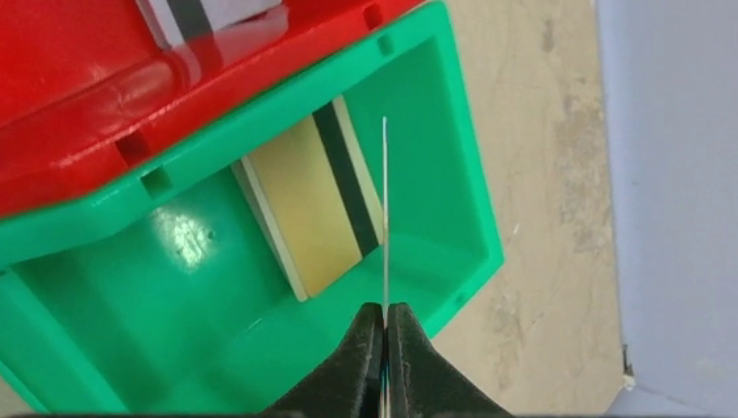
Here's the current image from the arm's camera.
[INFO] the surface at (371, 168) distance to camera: 27.4 cm
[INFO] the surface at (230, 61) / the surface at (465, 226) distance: 12.8 cm
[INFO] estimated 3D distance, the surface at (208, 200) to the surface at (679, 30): 38.3 cm
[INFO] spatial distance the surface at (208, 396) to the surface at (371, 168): 12.4 cm
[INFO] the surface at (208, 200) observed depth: 23.9 cm
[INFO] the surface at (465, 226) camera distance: 25.2 cm
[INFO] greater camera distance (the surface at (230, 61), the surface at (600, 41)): the surface at (600, 41)
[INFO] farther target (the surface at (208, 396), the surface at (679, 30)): the surface at (679, 30)
